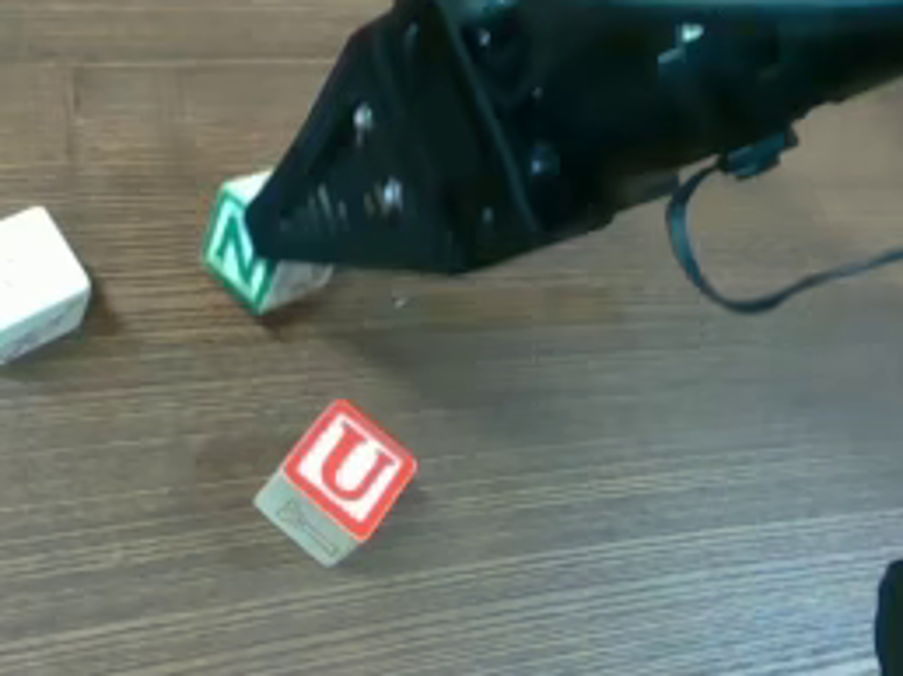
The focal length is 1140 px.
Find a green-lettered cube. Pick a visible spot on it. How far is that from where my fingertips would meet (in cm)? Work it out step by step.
Where the fingertips would meet: at (357, 594), depth ≈ 9.5 cm
Green-lettered cube: at (267, 281), depth ≈ 34.6 cm
Ahead = object depth − fingertip depth = 34.6 − 9.5 = 25.1 cm
Right of the fingertips ≈ -3.0 cm
Down from the fingertips ≈ -0.7 cm
Total distance = √(ahead² + right² + down²) = √(25.1² + (-3.0)² + (-0.7)²) = 25.3 cm
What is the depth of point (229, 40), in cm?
41.3
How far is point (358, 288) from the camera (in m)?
0.377
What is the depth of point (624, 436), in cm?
38.2
